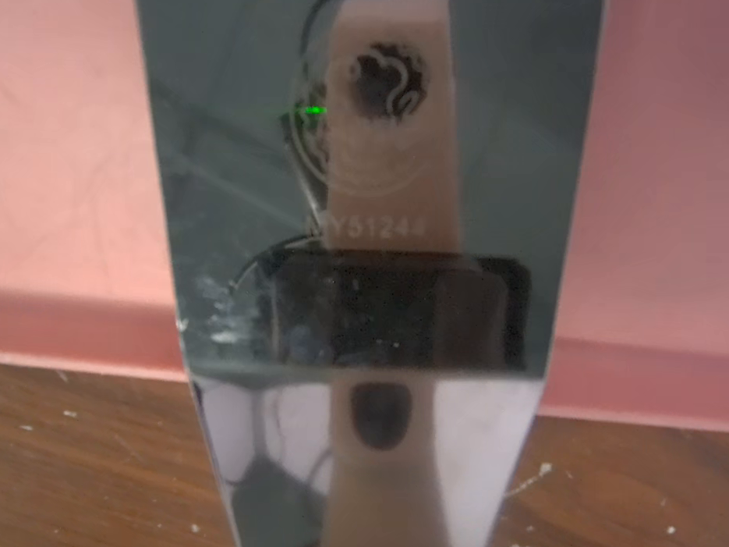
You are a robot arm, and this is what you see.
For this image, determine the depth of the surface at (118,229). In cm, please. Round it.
About 11 cm
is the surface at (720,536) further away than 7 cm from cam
Yes
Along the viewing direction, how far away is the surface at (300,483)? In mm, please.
About 77 mm
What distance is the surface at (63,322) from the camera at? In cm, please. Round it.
About 12 cm
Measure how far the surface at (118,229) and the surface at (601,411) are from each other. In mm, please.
About 119 mm
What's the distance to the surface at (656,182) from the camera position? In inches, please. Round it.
About 4 in
